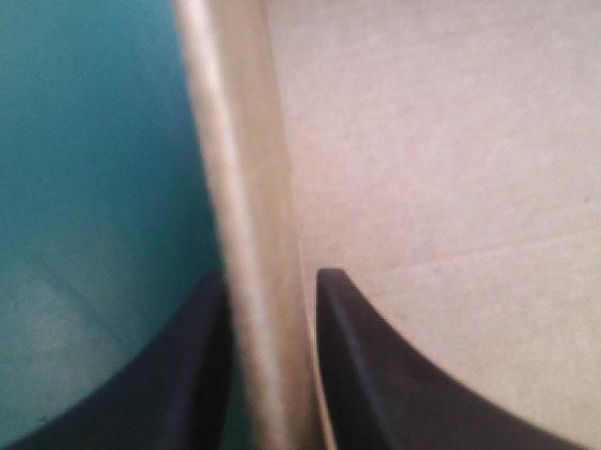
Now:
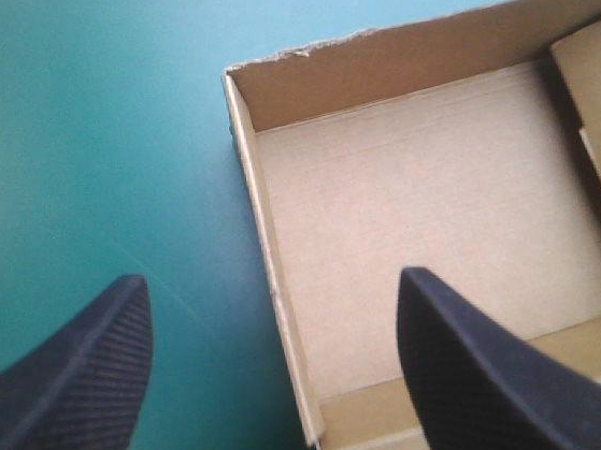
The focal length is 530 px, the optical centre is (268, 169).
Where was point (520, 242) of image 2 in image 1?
out of view
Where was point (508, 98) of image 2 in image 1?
out of view
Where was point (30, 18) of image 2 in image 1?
out of view
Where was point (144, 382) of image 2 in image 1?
on the gripper
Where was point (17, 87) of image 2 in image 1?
out of view
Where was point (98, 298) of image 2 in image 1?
on the gripper
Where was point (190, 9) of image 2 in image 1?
out of view
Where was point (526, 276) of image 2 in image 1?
out of view
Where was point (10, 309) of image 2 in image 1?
out of view
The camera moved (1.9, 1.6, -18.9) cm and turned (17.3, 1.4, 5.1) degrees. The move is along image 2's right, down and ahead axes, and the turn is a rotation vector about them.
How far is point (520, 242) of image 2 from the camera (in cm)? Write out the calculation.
Match in image 1: out of view, so can't triangulate
Estimated depth ~ 32.5 cm
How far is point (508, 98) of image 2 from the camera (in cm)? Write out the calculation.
Match in image 1: out of view, so can't triangulate
Estimated depth ~ 34.7 cm
